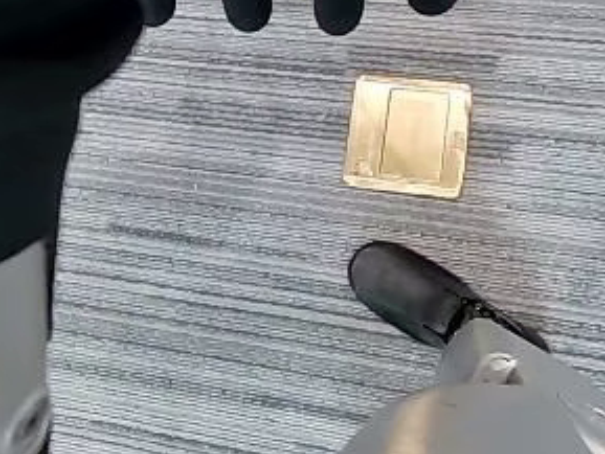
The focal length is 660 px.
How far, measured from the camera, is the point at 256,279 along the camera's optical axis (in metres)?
0.601

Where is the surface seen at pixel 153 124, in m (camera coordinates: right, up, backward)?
(-0.141, 0.097, -0.614)

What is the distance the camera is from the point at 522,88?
1.896ft

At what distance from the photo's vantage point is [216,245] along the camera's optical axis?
60.5cm

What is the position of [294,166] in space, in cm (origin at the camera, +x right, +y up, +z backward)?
(-0.8, 5.6, -60.0)

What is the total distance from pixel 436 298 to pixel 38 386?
0.484 meters

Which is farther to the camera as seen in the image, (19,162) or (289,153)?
(289,153)

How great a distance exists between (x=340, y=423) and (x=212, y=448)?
0.116 metres

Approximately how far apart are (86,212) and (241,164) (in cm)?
15.6

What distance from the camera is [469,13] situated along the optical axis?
0.582 metres

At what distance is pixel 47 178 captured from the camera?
6.9 cm

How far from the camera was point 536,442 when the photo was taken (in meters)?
0.221

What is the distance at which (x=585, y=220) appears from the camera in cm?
57.3

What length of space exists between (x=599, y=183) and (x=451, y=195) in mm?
126

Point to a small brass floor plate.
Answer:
(407, 134)

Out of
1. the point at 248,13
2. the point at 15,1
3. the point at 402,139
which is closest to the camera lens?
the point at 15,1

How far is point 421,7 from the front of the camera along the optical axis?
0.183 meters

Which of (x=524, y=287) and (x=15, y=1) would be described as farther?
(x=524, y=287)
